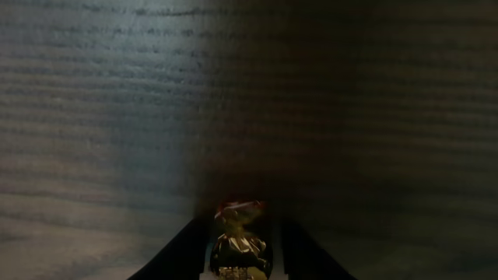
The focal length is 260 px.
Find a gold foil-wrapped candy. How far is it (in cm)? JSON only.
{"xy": [243, 252], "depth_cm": 7.6}
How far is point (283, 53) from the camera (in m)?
0.068
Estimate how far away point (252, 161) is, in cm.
8.1
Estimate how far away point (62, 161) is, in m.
0.081
